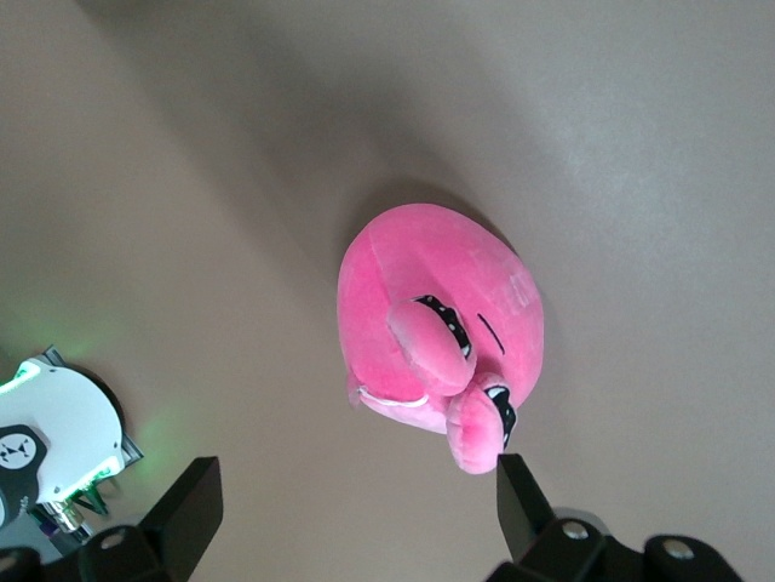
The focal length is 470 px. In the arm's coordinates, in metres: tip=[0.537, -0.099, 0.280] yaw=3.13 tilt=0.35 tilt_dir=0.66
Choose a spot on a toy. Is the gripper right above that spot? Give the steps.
Toy: pixel (436, 329)
Where the gripper would land: (414, 354)
Error right in the image ~ 0.010 m
Error up in the image ~ 0.010 m
Image right, in the arm's axes = (cos(yaw), sin(yaw)) = (cos(3.13), sin(3.13)) = (-1.000, 0.012)
Image up, in the arm's axes = (-sin(yaw), cos(yaw)) = (-0.012, -1.000)
Move = error right * image right + error up * image up = 0.010 * (-1.000, 0.012) + 0.010 * (-0.012, -1.000) = (-0.010, -0.010) m
Target = tip + move = (0.537, -0.099) + (-0.010, -0.010) = (0.527, -0.109) m
Distance to move = sqrt((-0.010)**2 + (-0.010)**2) = 0.014 m
Lined up (within 0.02 m)? 0.014 < 0.02, so yes
